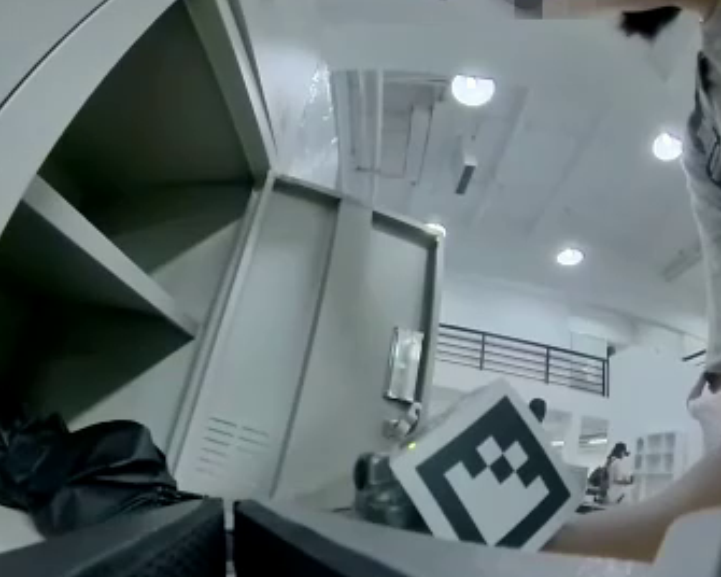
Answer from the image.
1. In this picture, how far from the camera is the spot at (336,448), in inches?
13.0
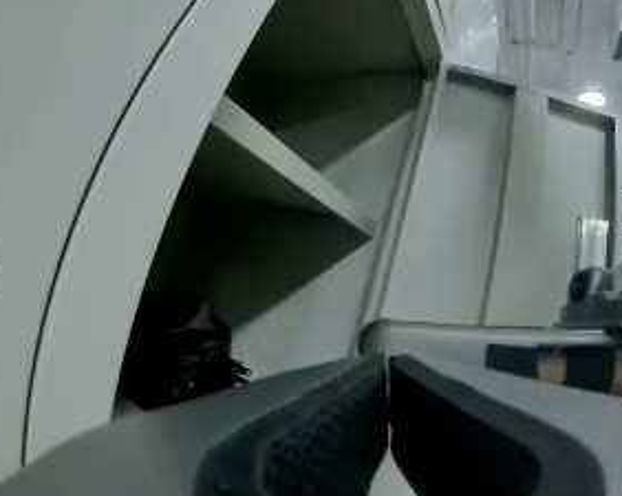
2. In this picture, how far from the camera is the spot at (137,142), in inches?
4.3
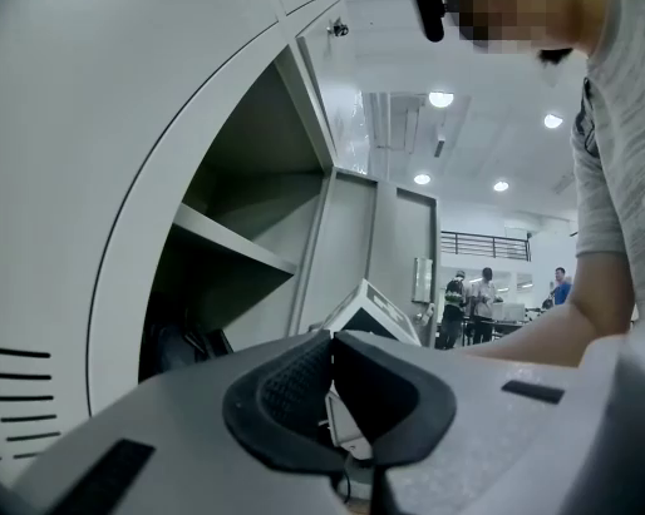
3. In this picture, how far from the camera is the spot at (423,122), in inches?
142.0
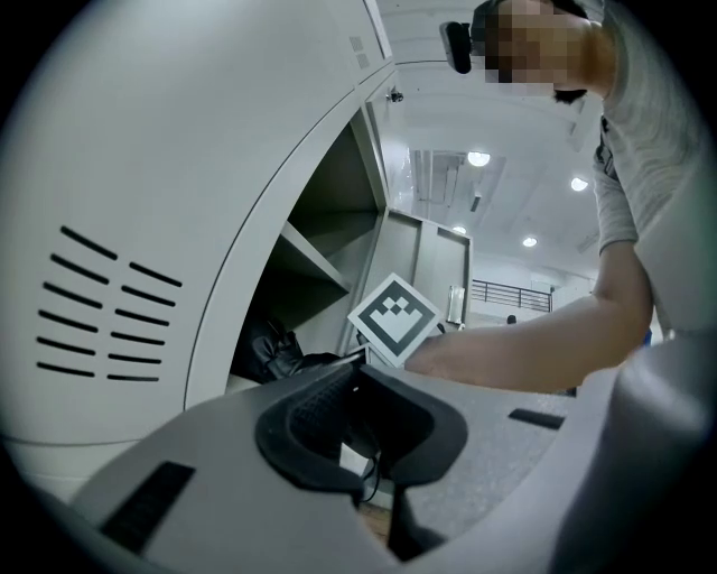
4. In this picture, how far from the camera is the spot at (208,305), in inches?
3.3
